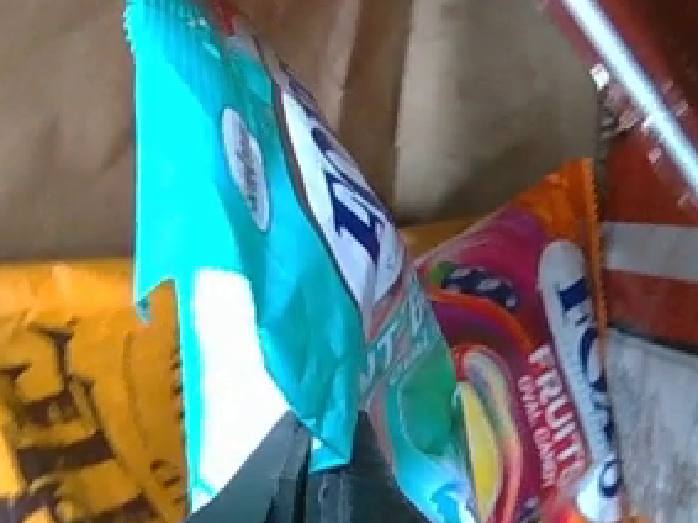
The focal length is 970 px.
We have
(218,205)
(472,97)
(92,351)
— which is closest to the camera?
(218,205)

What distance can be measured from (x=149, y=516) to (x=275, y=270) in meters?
0.154

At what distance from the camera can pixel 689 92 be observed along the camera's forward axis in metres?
0.132

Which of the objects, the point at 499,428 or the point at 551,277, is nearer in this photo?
the point at 499,428

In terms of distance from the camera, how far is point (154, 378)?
0.277 m

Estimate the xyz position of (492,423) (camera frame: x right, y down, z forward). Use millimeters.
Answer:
(40, 46, 270)

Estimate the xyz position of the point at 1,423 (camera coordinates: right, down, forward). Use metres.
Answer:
(-0.083, 0.039, 0.231)

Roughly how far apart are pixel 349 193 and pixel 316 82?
0.180 metres

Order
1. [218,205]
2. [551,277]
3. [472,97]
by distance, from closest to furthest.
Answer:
[218,205] < [551,277] < [472,97]

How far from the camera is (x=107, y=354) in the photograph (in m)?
0.267

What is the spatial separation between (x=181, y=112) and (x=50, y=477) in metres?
0.141

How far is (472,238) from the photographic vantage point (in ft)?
1.000

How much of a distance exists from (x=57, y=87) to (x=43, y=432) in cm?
8.6

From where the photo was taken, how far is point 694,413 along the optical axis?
0.236m

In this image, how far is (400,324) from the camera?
16.4cm

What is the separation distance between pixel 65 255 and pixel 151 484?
6.8 cm

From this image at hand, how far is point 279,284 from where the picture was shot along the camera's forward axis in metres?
0.124

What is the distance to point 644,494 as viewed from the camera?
263 mm

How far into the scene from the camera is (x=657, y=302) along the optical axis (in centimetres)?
27.0

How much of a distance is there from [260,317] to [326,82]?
0.744ft

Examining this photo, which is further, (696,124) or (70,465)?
(70,465)

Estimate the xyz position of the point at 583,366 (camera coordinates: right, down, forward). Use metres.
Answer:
(0.073, 0.033, 0.298)

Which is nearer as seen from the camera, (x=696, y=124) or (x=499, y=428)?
(x=696, y=124)
